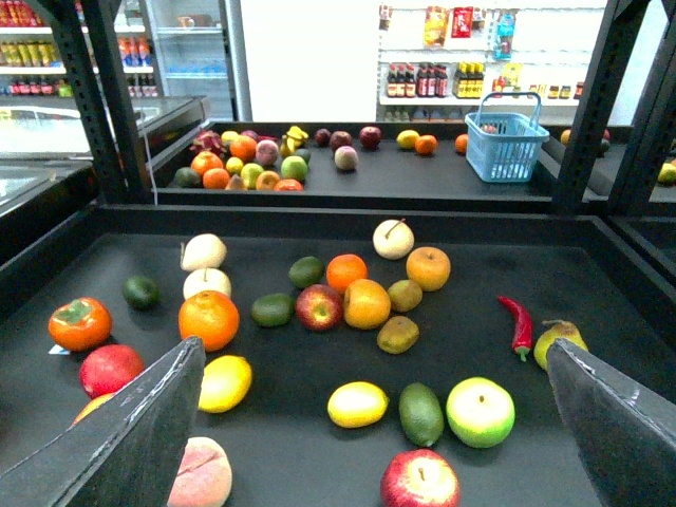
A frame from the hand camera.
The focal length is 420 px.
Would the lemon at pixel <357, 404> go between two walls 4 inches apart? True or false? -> true
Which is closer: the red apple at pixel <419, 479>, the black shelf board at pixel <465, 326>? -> The red apple sits closer.
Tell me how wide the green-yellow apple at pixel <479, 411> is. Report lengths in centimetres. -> About 8.2 centimetres.
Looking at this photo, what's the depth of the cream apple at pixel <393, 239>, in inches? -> Roughly 35.4 inches from the viewpoint.
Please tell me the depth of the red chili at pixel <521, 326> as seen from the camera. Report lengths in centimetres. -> I'd say 69.1 centimetres.
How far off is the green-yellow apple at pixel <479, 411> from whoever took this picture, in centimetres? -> 50.7 centimetres or so.
